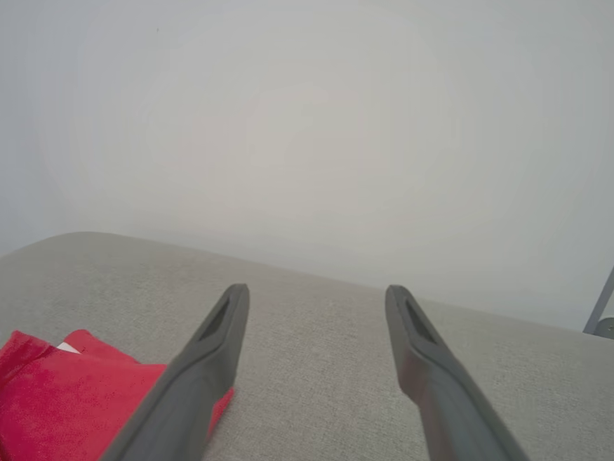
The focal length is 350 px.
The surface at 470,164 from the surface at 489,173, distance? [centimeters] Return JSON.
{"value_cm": 3.0}
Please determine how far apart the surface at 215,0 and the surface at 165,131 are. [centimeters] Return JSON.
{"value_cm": 24.4}
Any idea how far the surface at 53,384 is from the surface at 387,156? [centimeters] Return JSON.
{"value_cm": 48.4}
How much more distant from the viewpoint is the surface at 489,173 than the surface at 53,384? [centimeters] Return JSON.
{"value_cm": 22.7}
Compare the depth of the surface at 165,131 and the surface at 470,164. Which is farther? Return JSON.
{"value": "surface at 165,131"}
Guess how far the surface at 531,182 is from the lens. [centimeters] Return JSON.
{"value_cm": 48.0}
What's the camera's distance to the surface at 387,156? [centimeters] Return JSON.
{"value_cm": 53.9}
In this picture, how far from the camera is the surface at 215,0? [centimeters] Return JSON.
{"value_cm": 51.3}
